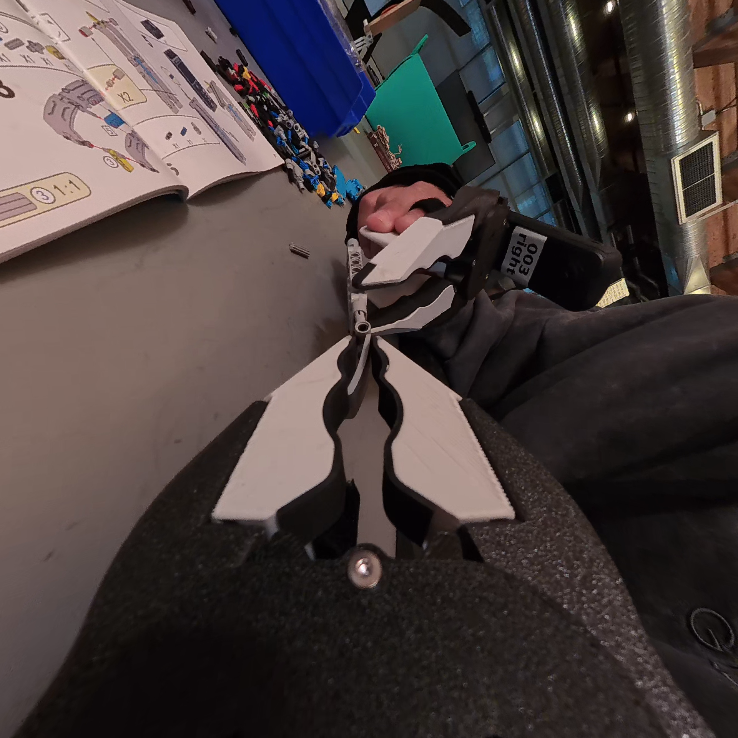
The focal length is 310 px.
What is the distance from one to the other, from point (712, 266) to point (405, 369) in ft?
18.561

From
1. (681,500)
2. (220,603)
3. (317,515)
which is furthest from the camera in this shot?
(681,500)

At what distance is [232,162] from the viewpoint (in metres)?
0.227

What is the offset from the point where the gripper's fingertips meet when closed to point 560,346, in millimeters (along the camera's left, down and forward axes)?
(-243, -14, 241)

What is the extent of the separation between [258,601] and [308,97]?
0.556 meters

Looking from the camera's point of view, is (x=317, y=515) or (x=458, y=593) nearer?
(x=458, y=593)

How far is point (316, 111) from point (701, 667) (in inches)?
25.38

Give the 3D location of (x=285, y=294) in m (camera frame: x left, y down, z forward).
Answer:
(0.064, -0.057, 0.235)

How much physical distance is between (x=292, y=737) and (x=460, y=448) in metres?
0.058

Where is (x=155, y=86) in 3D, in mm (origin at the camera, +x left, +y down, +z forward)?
(131, -173, 190)

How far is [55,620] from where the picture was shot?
8.2 cm

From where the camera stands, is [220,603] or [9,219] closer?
[220,603]

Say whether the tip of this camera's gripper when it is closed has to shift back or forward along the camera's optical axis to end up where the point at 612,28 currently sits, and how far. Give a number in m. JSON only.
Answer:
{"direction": "forward", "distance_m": 3.220}

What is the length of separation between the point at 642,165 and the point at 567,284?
553.5cm

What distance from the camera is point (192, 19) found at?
307mm

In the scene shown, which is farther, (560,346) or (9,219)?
(560,346)

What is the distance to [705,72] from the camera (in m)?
2.868

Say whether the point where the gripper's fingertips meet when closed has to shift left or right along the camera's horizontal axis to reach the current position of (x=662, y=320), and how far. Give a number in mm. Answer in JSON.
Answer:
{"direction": "right", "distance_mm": 320}

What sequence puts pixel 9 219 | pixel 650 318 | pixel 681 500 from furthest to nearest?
pixel 650 318, pixel 681 500, pixel 9 219

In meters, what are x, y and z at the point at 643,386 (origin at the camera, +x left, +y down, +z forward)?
(-0.270, 0.018, 0.305)

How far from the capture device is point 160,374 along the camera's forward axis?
5.20 inches

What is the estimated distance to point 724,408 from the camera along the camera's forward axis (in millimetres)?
256

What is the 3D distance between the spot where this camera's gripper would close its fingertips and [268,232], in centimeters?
16.2

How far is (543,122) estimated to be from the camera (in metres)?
4.883

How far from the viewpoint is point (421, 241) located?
0.564 feet

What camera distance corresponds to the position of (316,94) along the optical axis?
1.375 feet

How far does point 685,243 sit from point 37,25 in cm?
479.3
